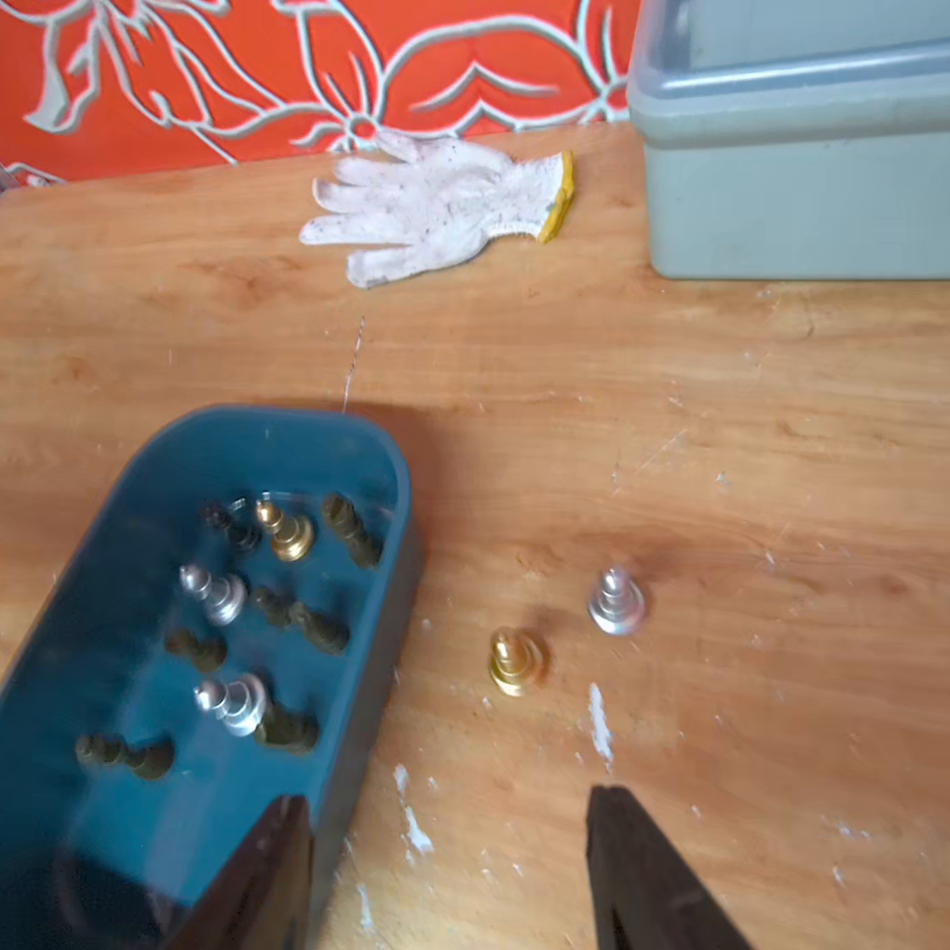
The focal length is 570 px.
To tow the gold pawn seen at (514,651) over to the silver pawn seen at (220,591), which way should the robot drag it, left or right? left
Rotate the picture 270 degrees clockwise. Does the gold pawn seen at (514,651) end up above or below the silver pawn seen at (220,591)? above
